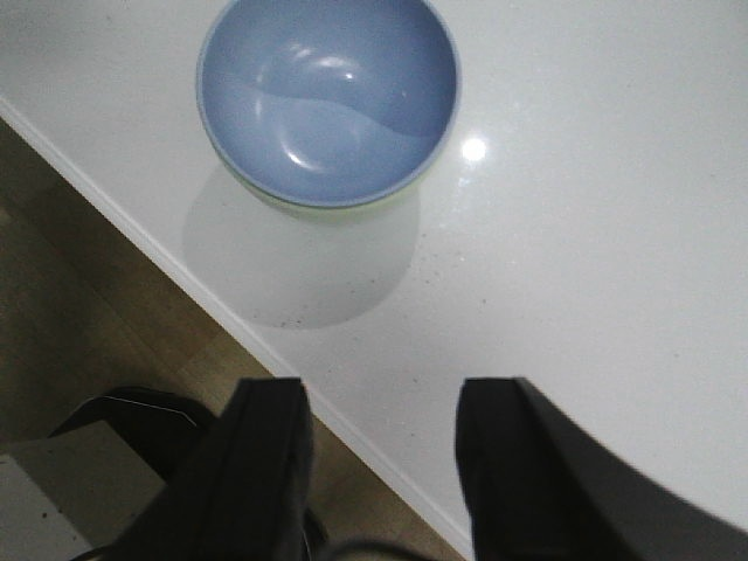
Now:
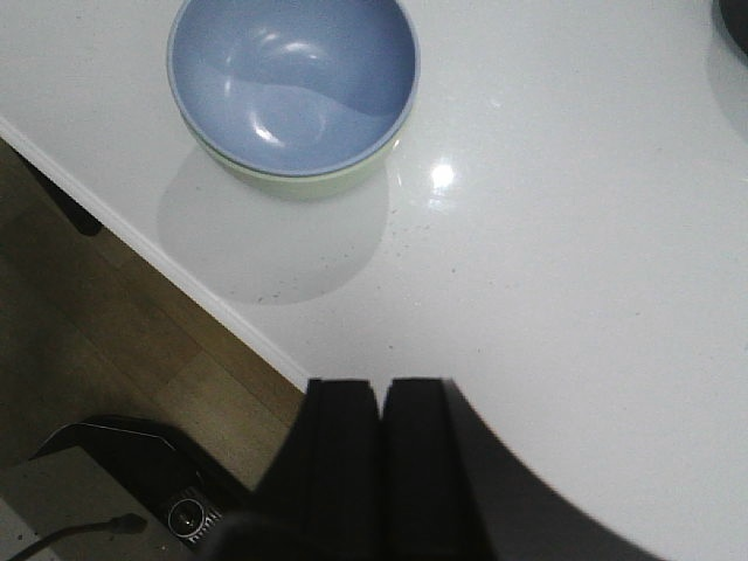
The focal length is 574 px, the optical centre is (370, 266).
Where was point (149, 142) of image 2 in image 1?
[176, 153]
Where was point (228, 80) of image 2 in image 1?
[258, 99]
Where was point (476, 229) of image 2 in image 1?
[508, 258]
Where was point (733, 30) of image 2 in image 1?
out of view
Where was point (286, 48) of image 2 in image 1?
[321, 64]
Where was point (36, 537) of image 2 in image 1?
[60, 515]
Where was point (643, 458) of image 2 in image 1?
hidden
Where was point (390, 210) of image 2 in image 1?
[421, 235]
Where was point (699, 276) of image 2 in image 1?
[742, 317]
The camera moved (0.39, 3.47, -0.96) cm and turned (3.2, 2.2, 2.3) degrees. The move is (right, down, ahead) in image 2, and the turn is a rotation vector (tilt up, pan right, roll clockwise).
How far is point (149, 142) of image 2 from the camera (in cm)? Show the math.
Same point in image 1: (176, 153)
Lens distortion: small
Without the rotation = (176, 153) rotated by (-3.2, -2.2, -2.3) degrees = (149, 193)
Disparity in y = 193 − 142 = 51 px
Pixels from centre = 193 − 266 = -73 px
Depth = (focal length × move down − pixels from centre × move ahead) / disparity = (574 × 3.47 − (-73) × (-0.96)) / 51 = (1991.78 − 70.08) / 51 = 1921.7 / 51 = 37.7 cm
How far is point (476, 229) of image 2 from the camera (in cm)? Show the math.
Same point in image 1: (508, 258)
Lens distortion: small
Without the rotation = (508, 258) rotated by (-3.2, -2.2, -2.3) degrees = (485, 285)
Disparity in y = 285 − 229 = 56 px
Pixels from centre = 285 − 266 = 19 px
Depth = (focal length × move down − pixels from centre × move ahead) / disparity = (574 × 3.47 − 19 × (-0.96)) / 56 = (1991.78 − (-18.24)) / 56 = 2010.02 / 56 = 35.9 cm
